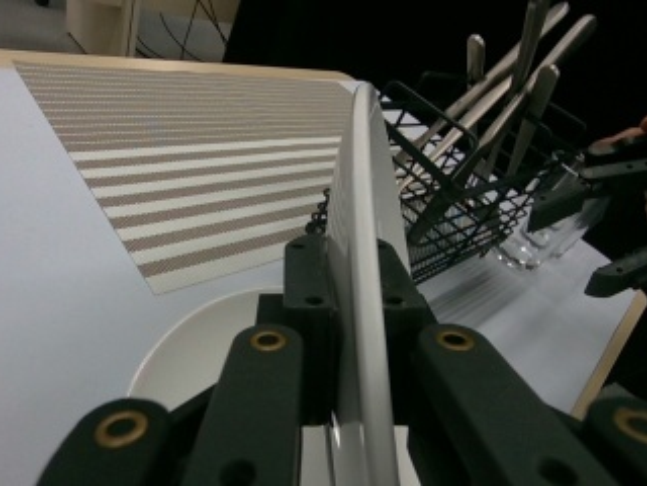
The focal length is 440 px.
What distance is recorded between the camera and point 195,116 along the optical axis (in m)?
0.441

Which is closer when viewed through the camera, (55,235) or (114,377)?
(114,377)

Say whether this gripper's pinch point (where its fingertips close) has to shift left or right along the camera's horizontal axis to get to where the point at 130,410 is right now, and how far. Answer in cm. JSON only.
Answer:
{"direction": "left", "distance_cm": 2.9}

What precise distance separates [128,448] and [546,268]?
20.13 inches

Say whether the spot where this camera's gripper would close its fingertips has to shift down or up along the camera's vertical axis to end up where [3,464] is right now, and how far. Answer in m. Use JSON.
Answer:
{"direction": "down", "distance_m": 0.082}

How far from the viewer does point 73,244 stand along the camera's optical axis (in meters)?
0.264

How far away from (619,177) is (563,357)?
0.166 metres

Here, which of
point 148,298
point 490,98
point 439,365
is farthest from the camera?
point 490,98

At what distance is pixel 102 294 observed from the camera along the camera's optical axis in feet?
0.806

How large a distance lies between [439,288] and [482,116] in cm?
14.6

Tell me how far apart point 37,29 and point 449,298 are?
2316mm

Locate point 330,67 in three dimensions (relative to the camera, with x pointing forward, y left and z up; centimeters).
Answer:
(163.0, -2.4, 65.0)

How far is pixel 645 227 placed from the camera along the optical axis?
1.075 m

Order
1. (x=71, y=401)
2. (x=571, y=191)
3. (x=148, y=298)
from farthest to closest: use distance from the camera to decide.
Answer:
(x=571, y=191) → (x=148, y=298) → (x=71, y=401)

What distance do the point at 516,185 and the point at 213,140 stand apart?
27.0 centimetres

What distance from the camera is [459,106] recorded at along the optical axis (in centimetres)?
30.6

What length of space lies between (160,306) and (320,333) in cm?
19.9

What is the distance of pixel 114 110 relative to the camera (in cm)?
39.3

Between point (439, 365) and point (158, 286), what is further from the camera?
point (158, 286)

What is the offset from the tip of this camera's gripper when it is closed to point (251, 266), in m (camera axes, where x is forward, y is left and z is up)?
(0.195, 0.055, -0.009)

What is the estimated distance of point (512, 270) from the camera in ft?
1.482

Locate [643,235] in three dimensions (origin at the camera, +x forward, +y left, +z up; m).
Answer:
(1.077, -0.764, 0.017)

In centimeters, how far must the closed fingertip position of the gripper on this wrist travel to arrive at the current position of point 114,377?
15.9

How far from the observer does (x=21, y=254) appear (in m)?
0.243

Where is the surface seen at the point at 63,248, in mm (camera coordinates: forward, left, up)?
(258, 158, -3)

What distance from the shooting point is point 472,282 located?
0.404 metres

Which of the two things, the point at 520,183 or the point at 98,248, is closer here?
the point at 98,248
